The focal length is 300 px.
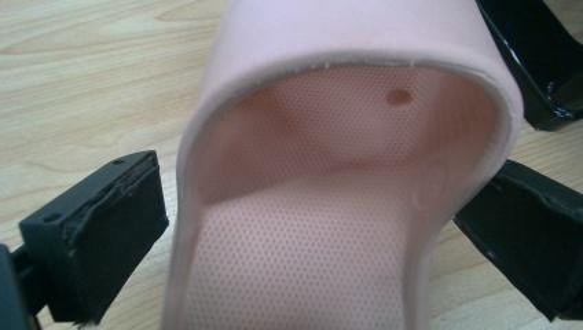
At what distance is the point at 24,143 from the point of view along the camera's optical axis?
5.20 inches

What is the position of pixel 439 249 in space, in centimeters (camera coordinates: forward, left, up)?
(13.0, -6.5, -3.7)

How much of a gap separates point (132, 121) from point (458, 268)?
160 mm

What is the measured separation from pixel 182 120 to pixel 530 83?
0.169 metres

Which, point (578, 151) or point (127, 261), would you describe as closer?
point (127, 261)

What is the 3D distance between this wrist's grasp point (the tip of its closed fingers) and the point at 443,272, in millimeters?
73

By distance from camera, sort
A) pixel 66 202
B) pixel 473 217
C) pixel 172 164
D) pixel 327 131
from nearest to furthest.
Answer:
1. pixel 66 202
2. pixel 473 217
3. pixel 327 131
4. pixel 172 164

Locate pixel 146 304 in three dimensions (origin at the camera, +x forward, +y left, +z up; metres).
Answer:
(0.117, 0.057, -0.055)

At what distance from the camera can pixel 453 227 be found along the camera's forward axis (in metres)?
0.133

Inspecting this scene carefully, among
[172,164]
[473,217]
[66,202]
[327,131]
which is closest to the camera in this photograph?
[66,202]

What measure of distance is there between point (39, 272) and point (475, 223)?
10.4 centimetres

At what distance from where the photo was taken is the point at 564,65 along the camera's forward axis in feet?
0.484

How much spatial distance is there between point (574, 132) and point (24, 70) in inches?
10.80

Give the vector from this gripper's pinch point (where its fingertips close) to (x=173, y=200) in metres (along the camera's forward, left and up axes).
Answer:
(0.006, 0.056, -0.012)

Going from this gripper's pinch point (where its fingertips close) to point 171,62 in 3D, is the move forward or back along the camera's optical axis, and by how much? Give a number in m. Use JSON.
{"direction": "forward", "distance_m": 0.037}

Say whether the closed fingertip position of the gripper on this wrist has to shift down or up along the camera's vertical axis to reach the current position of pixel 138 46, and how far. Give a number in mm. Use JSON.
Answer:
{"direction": "up", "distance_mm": 62}

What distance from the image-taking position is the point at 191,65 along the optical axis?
5.85 inches

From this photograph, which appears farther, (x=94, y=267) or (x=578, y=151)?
(x=578, y=151)

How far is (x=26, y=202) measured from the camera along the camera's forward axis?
0.125 m

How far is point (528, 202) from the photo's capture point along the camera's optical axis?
6.7cm

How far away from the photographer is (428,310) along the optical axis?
0.401ft

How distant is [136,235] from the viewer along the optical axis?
0.257 ft

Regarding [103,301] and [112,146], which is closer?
[103,301]

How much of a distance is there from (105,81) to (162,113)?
34 millimetres

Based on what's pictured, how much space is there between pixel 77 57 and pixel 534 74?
0.737 ft

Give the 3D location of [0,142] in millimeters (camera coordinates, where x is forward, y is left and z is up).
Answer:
(132, 129, 10)

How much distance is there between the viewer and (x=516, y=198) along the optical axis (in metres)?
0.070
